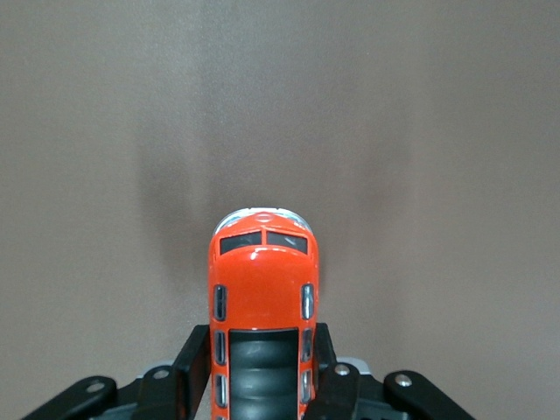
Operator: So how far away from us is the surface at (125, 120) in this picture, in cm?
Robot: 16.9
Operator: Looking at this photo, what's the depth of the bus at (261, 280), in cm?
Robot: 12.9
Operator: Please report the distance between the lens and the surface at (314, 83). Give it in cm.
Robot: 17.7
Operator: Is the surface at (301, 231) more in the foreground than the surface at (479, 62)? Reply YES or NO.
Robot: YES
Operator: How much distance separates the camera from the surface at (60, 194), in cm?
Robot: 16.9
Operator: Determine the distance from the surface at (301, 231) to the bus at (261, 280). Give it in cm.
Robot: 2.6
Operator: Find the distance between the surface at (289, 82) and the camera. Give it in cm.
Robot: 17.5
